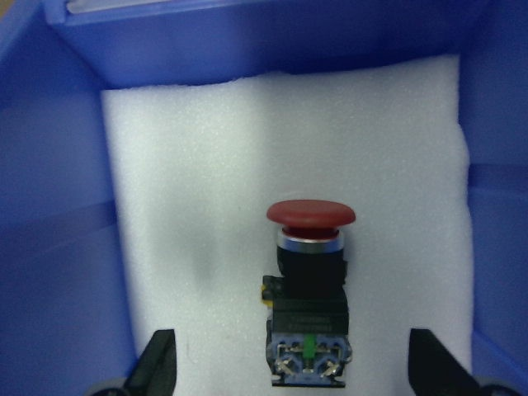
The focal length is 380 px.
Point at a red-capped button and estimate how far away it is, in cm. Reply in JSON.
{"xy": [312, 219], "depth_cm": 15.4}
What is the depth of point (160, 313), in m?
0.19
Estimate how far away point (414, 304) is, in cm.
19.0
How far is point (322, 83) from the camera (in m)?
0.18
